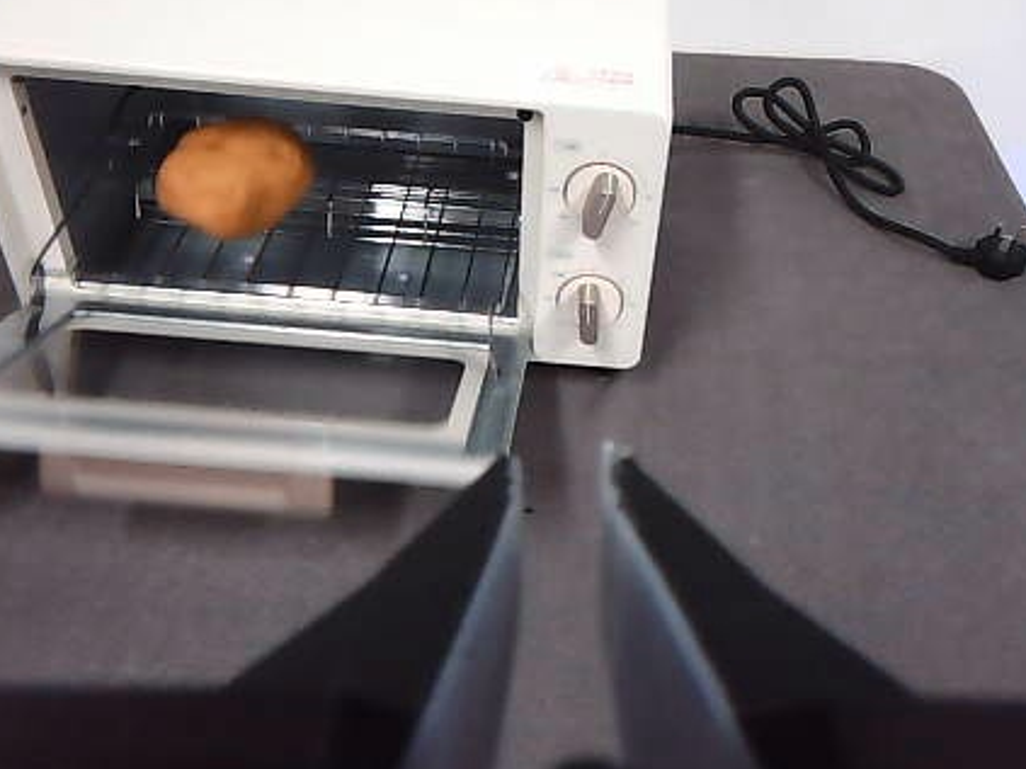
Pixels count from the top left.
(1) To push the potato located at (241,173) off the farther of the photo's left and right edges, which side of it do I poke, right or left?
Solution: left
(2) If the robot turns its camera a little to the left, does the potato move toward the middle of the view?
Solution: yes
